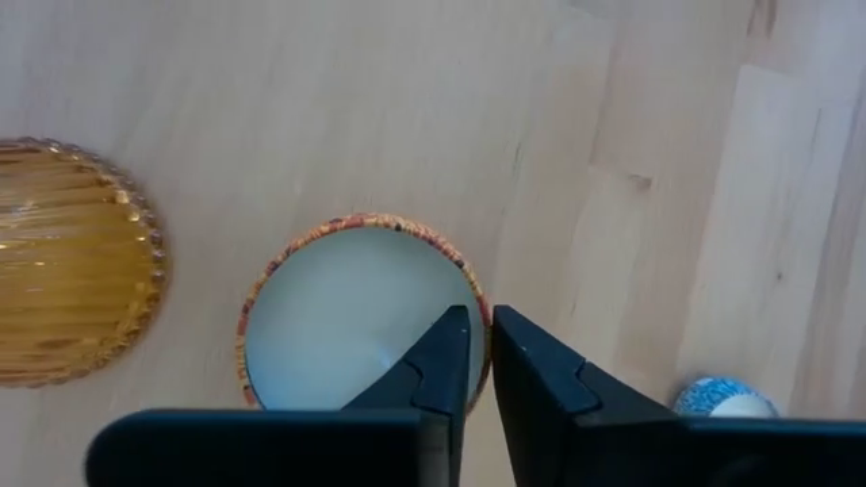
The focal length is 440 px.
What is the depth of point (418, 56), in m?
0.278
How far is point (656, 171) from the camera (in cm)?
29.8
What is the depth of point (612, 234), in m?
0.295
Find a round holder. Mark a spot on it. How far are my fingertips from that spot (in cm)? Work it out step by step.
Where the fingertips would meet: pixel (477, 324), depth ≈ 11.0 cm
Round holder: pixel (347, 302), depth ≈ 10.1 cm
Forward = object depth − fingertip depth = 10.1 − 11.0 = -0.9 cm
Right of the fingertips ≈ -3.1 cm
Down from the fingertips ≈ -0.7 cm
Total distance = √(forward² + right² + down²) = √((-0.9)² + (-3.1)² + (-0.7)²) = 3.3 cm
